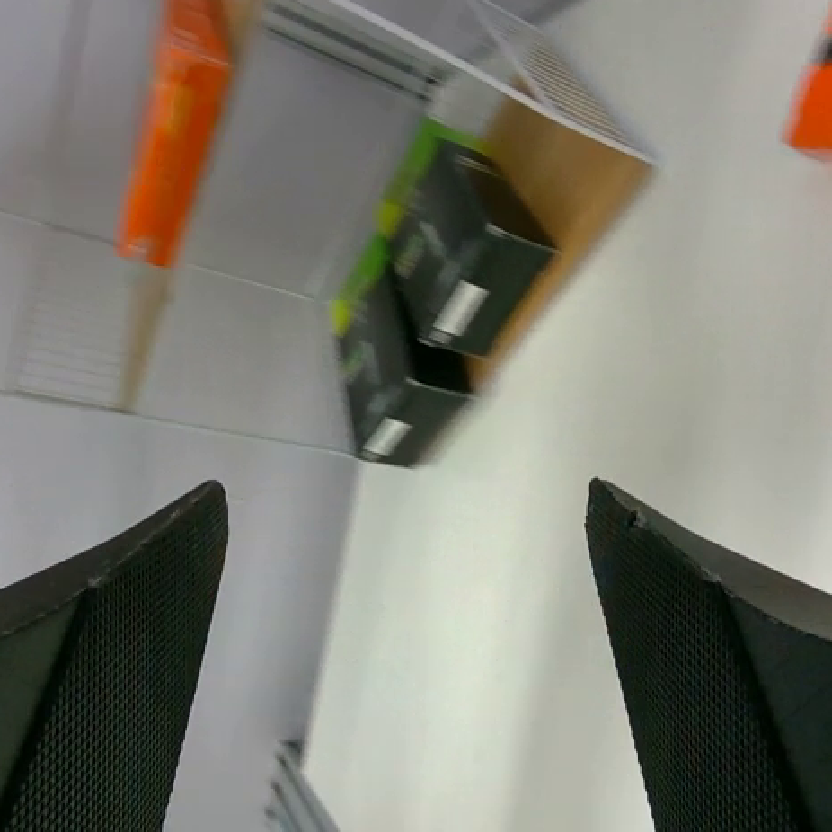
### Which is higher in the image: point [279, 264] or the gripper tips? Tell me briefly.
In the image, point [279, 264] appears higher than the gripper tips.

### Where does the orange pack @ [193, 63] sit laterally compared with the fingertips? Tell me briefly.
For the orange pack @ [193, 63]: 0.084 m left.

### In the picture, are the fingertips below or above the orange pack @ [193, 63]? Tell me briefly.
The fingertips appear below the orange pack @ [193, 63] in the picture.

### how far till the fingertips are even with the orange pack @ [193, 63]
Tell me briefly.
Roughly 0.202 m.

